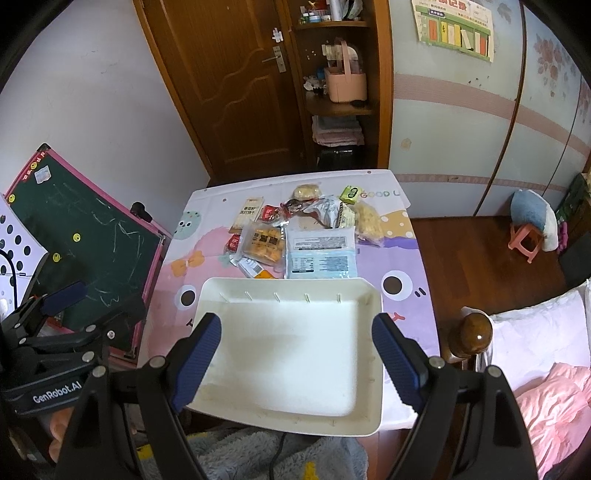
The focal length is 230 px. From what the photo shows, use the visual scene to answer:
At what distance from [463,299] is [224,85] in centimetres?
197.3

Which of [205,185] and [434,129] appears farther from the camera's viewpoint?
[205,185]

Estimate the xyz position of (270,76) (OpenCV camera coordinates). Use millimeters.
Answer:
(-165, -1141, 1110)

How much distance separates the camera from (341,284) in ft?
1.257

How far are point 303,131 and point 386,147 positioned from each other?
0.767 m

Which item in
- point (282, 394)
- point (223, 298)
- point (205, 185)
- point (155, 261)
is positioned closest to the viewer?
point (282, 394)

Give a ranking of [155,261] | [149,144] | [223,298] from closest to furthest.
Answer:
[223,298] < [155,261] < [149,144]

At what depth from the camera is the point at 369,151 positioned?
1.055m

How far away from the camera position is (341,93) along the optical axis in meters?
0.827

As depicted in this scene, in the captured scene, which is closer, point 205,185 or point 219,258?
point 219,258

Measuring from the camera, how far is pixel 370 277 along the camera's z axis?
442 mm

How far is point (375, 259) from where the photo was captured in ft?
1.514

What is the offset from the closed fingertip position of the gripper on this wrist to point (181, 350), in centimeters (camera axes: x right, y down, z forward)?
(-5.0, 0.4, -4.8)

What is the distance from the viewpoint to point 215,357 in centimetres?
39.0

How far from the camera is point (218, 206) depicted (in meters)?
0.648

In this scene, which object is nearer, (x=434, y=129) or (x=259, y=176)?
(x=434, y=129)

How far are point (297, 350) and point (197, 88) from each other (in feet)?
5.466

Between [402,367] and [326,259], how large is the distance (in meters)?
0.365

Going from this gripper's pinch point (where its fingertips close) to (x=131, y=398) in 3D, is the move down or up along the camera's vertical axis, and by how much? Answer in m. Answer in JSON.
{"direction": "down", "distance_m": 0.021}

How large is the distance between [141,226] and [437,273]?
1463 mm

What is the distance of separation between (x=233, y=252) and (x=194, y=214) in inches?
9.36

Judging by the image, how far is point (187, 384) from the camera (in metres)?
0.072

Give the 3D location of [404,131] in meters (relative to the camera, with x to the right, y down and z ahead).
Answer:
(0.486, -0.550, 0.819)

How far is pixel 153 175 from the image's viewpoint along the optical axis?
1.112 m

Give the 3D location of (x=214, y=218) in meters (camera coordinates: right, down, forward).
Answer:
(-0.237, -0.105, 0.623)

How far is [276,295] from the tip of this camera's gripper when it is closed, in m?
0.305

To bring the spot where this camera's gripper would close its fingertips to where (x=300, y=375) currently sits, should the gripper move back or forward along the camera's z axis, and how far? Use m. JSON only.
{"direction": "forward", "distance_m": 0.228}
